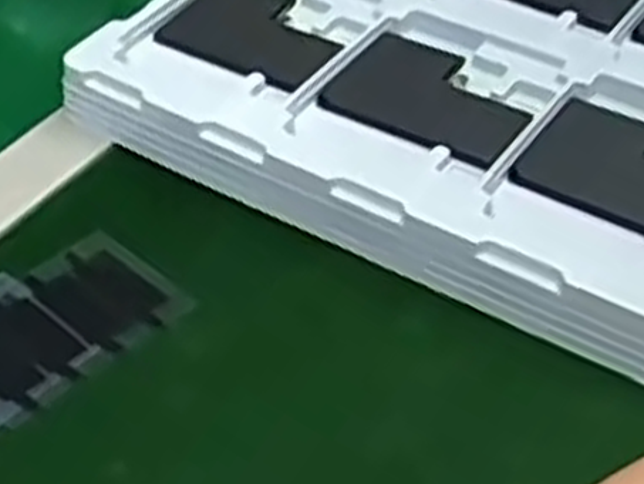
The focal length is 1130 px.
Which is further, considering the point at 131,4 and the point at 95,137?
the point at 131,4

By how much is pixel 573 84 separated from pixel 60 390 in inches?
10.97

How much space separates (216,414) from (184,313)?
56 mm

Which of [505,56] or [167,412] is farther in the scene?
[505,56]

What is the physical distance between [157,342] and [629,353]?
0.612ft

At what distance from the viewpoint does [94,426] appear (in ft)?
1.386

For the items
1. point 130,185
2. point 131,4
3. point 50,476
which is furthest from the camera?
point 131,4

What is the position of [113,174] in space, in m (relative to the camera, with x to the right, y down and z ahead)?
(-0.101, -0.033, 0.546)

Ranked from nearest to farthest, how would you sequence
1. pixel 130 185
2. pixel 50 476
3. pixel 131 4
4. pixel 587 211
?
pixel 50 476 → pixel 587 211 → pixel 130 185 → pixel 131 4

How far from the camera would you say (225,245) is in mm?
514

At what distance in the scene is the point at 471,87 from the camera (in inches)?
21.81

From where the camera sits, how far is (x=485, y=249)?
0.457 metres

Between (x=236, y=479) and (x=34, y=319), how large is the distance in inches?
4.68

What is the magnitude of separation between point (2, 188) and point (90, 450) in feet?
0.532

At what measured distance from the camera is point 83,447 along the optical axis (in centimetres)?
41.5

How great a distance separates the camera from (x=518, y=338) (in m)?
0.467

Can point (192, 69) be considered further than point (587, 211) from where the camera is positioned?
Yes

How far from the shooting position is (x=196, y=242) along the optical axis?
0.516 m

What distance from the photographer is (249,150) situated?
0.506 meters

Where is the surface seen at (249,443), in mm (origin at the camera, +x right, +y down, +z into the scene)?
(-27, 76, 422)

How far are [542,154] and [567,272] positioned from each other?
78 millimetres

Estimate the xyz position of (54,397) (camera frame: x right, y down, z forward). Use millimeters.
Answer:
(-104, 60, 433)

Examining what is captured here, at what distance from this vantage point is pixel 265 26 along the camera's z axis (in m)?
0.595
